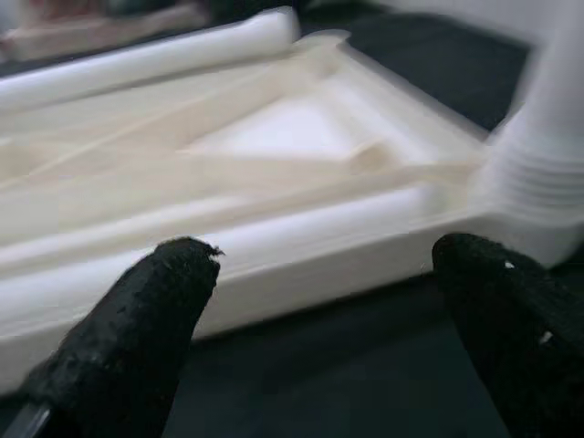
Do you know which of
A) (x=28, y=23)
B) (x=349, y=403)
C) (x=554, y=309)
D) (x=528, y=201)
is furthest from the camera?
(x=28, y=23)

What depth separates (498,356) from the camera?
72mm

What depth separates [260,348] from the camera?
153 mm

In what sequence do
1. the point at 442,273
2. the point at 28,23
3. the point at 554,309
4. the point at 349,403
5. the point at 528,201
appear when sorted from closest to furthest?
the point at 554,309, the point at 442,273, the point at 349,403, the point at 528,201, the point at 28,23

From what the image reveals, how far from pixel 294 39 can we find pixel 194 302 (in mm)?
356

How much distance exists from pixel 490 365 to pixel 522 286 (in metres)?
0.019

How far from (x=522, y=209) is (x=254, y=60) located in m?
0.282

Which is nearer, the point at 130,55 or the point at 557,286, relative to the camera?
the point at 557,286

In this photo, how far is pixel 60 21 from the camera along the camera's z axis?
86.0 cm

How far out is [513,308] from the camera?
0.218ft

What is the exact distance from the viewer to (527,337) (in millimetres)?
63

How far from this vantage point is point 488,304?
0.243ft

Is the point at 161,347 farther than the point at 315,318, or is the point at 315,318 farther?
the point at 315,318

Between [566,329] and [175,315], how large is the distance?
0.070m

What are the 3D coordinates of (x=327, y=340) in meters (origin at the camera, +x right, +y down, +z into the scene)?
(0.013, 0.052, 0.154)

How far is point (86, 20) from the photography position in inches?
34.15

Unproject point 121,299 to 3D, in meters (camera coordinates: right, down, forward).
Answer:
(-0.031, 0.014, 0.064)

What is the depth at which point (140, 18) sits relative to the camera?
2.896 feet

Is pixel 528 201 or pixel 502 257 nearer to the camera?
pixel 502 257

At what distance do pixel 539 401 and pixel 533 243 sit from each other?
0.145m

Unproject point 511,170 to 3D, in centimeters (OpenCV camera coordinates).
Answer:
(10.6, -2.3, 18.2)

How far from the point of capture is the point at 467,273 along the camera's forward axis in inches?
3.25

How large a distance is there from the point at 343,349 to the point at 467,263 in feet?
0.273
